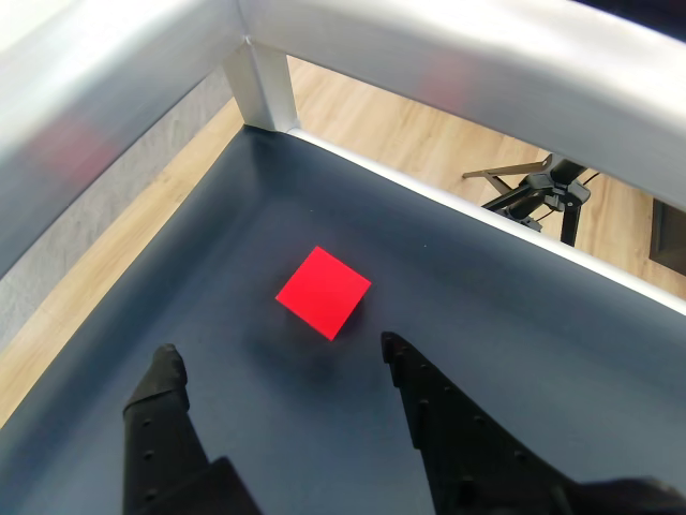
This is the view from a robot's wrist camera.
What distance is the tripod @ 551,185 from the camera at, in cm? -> 40.8 centimeters
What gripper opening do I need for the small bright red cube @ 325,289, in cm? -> 2.9 centimeters
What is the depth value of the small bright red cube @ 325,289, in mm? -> 112 millimeters
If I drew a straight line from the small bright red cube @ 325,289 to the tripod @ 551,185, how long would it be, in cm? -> 46.8 centimeters
